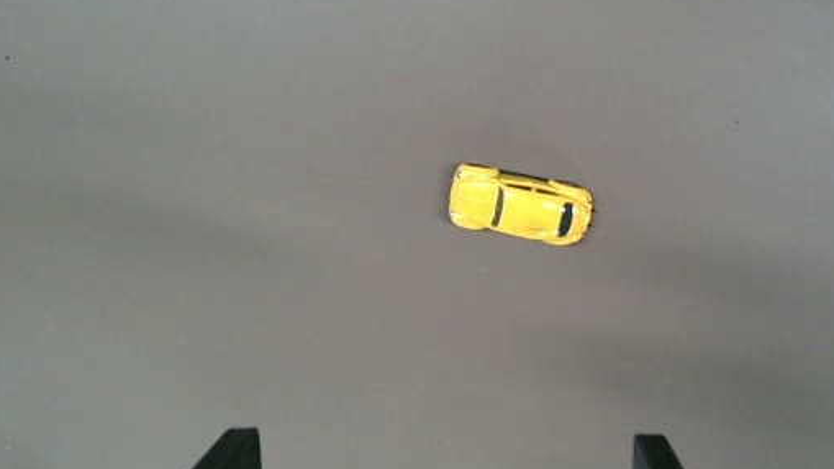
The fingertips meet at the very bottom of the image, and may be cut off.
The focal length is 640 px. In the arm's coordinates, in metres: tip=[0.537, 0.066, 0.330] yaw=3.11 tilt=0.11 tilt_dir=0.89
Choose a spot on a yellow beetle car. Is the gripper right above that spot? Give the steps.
Yellow beetle car: at (525, 205)
Where the gripper would land: (502, 215)
Offset right in the picture ≈ 0.017 m
Offset up in the picture ≈ 0.007 m
Picture right, in the arm's axes = (cos(yaw), sin(yaw)) = (cos(3.11), sin(3.11)) = (-1.000, 0.032)
Picture up, in the arm's axes = (-sin(yaw), cos(yaw)) = (-0.032, -1.000)
Move = offset right × picture right + offset up × picture up = 0.017 × (-1.000, 0.032) + 0.007 × (-0.032, -1.000) = (-0.017, -0.006) m
Goal = tip + move = (0.537, 0.066) + (-0.017, -0.006) = (0.520, 0.060) m
Length of the move = √((-0.017)² + (-0.006)²) = 0.018 m
Lined up (within 0.02 m)? 0.018 < 0.02, so yes
